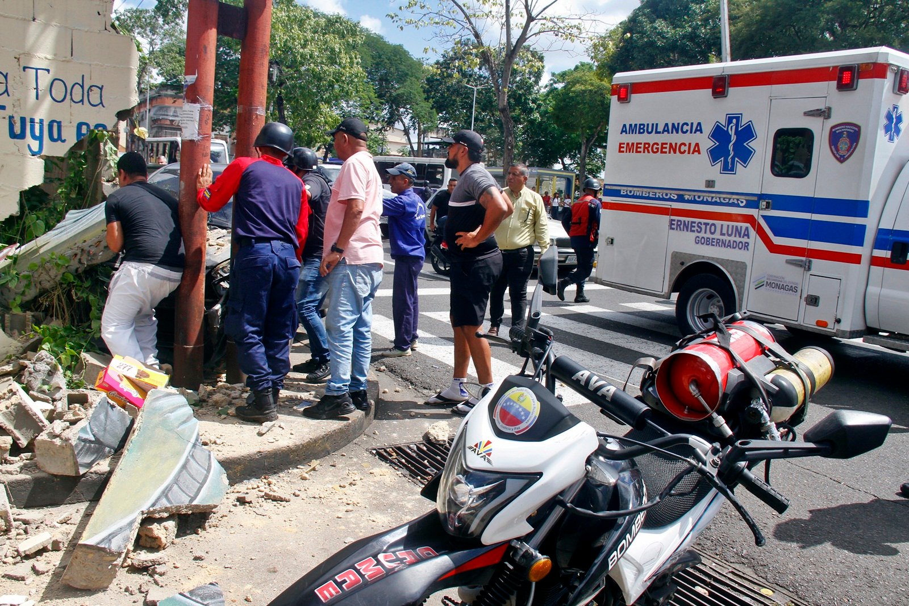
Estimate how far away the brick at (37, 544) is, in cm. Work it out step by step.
Edges: (16, 551), (52, 538)
True size ≈ 16.6 cm
Size in pixels = √((52 - 16)² + (551 - 538)²) = 38 px
Focal length ≈ 710 px
Depth = focal length · true size / size in pixels = 710 · 16.6 / 38 = 310.2 cm
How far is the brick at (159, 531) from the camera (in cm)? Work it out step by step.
Edges: (138, 532), (176, 532)
True size ≈ 17.3 cm
Size in pixels = 176 - 138 = 38 px
Depth = focal length · true size / size in pixels = 710 · 17.3 / 38 = 323.2 cm
